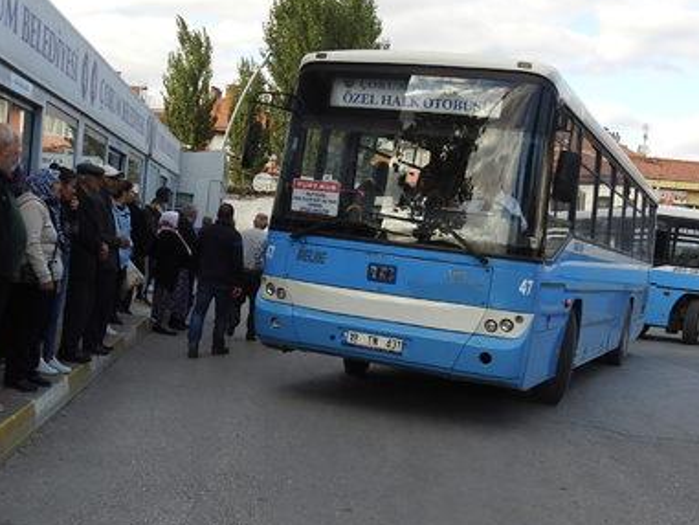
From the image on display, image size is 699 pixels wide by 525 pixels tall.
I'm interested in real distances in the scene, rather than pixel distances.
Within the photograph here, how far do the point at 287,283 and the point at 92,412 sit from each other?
2134 mm

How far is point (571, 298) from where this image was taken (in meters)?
10.5

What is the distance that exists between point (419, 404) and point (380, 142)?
257 centimetres

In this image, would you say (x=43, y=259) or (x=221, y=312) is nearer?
(x=43, y=259)

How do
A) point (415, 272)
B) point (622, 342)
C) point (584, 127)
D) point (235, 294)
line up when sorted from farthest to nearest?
point (622, 342)
point (235, 294)
point (584, 127)
point (415, 272)

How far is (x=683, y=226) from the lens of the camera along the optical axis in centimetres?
2410

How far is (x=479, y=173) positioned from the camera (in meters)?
8.84

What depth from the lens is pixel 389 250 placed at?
8929 millimetres

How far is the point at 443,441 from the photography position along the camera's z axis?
8.35m

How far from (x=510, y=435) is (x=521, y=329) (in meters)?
0.96

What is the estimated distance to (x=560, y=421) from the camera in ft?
32.9

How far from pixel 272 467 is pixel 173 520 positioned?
1.51 meters

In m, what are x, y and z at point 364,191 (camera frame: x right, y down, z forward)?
(0.12, -0.61, 9.19)

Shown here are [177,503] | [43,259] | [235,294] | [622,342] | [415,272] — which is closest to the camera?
[177,503]

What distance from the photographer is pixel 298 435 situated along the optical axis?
7.97 meters

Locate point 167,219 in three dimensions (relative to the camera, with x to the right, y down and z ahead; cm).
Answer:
(-236, -56, 1351)

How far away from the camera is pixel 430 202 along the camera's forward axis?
893 centimetres

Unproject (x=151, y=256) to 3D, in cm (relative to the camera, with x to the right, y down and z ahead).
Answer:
(-269, -9, 1408)

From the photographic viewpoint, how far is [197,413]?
8.44 metres

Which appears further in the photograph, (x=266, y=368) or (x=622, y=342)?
(x=622, y=342)

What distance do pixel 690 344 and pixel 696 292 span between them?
1151 mm

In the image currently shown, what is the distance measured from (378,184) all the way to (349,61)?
1.17 meters

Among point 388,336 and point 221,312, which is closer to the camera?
point 388,336
